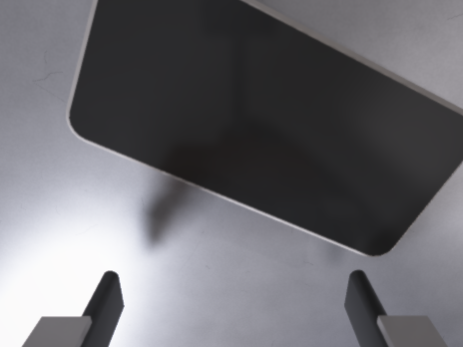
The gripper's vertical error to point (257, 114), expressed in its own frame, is 7.6 cm up.
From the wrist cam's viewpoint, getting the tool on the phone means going up.
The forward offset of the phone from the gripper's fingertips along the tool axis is 0.6 cm.
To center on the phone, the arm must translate right.
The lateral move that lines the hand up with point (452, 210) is 9.6 cm right.
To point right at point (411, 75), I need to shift 6.5 cm right and 8.9 cm up.
